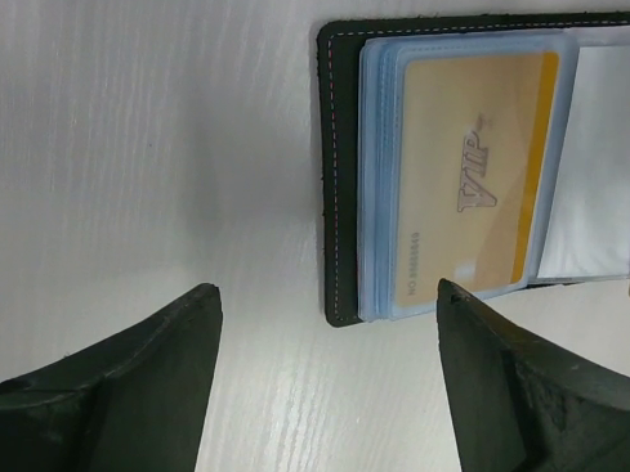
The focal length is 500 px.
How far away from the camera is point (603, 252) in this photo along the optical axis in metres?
0.193

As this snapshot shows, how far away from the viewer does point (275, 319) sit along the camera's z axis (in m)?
0.179

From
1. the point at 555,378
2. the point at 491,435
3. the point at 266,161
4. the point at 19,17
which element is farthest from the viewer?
the point at 266,161

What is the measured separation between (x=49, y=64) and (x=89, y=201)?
0.124 ft

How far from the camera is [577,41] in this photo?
0.158 metres

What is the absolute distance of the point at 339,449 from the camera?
8.56 inches

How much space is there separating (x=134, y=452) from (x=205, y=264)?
0.268 ft

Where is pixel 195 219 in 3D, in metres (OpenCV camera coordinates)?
(-0.037, -0.005, 0.155)

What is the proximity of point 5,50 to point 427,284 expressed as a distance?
0.143 m

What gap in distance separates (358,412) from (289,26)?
0.153 m

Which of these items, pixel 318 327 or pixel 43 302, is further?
pixel 318 327

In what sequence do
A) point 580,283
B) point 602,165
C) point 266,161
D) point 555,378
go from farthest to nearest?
point 580,283 > point 602,165 > point 266,161 > point 555,378

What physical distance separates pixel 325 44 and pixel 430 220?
0.066m

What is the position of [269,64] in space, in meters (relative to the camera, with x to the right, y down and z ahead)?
(-0.013, -0.048, 0.142)

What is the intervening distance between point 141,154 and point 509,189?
0.120 m

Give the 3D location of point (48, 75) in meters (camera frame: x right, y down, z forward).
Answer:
(-0.068, -0.041, 0.128)

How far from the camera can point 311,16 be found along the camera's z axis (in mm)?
139

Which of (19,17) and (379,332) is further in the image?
(379,332)

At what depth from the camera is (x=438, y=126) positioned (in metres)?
0.153

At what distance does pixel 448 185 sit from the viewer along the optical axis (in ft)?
0.535

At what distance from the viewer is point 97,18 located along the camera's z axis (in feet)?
0.413

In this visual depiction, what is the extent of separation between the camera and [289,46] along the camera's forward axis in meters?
0.141
